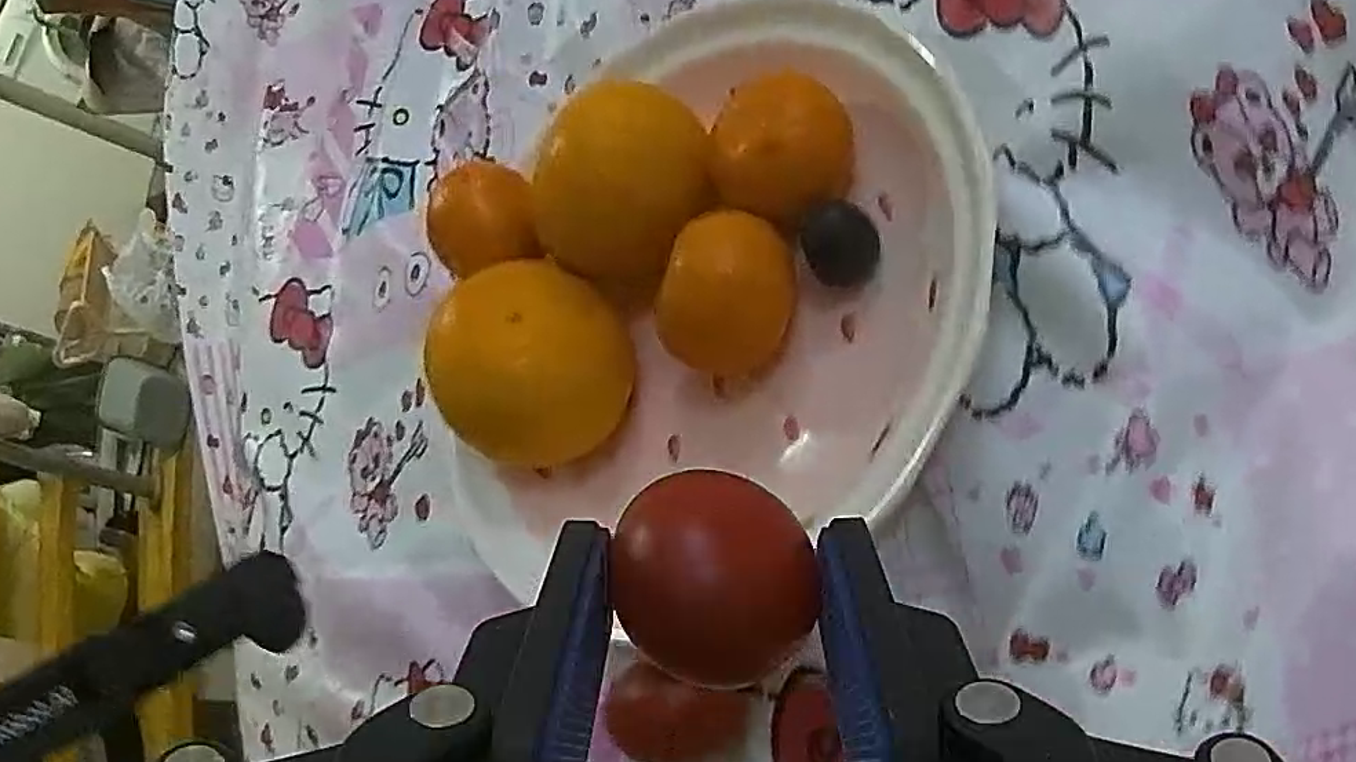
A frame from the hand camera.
Operator: Would a student be correct in claiming the camera is closer to the tomato at pixel x=714, y=568 than to the small dark fruit at pixel x=835, y=239?
Robot: yes
Operator: Scanning this photo from bottom to top, which do you reach first, the tomato at pixel x=714, y=568 or the small dark fruit at pixel x=835, y=239?
Robot: the tomato
